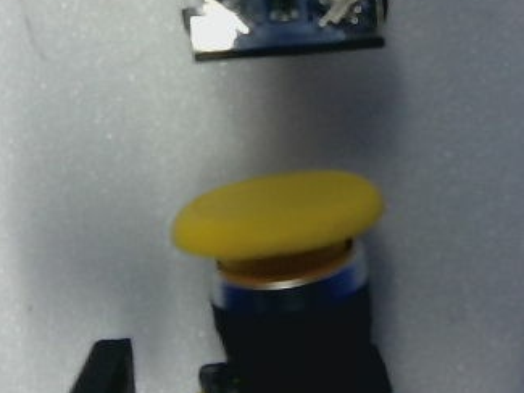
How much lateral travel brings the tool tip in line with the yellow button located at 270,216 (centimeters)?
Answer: left: 1.5 cm
